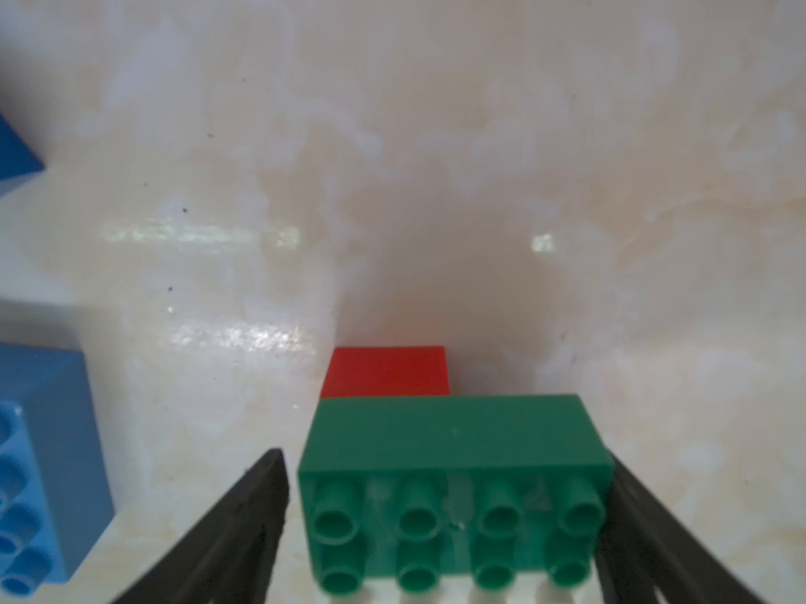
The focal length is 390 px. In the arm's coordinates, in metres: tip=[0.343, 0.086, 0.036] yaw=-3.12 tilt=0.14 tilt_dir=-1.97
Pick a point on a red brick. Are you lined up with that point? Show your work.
Red brick: pixel (386, 370)
Going straight down, the gripper lands at: (439, 479)
Offset right in the image ~ -0.014 m
Offset up in the image ~ 0.019 m
Image right, in the arm's axes = (cos(yaw), sin(yaw)) = (cos(-3.12), sin(-3.12)) = (-1.000, -0.022)
Image up, in the arm's axes = (-sin(yaw), cos(yaw)) = (0.022, -1.000)
Move = offset right * image right + offset up * image up = -0.014 * (-1.000, -0.022) + 0.019 * (0.022, -1.000) = (0.014, -0.019) m
New position = tip + move = (0.343, 0.086) + (0.014, -0.019) = (0.357, 0.067) m
Length of the move = sqrt(0.014**2 + (-0.019)**2) = 0.024 m
Lined up (within 0.02 m)? 0.024 >= 0.02, so no
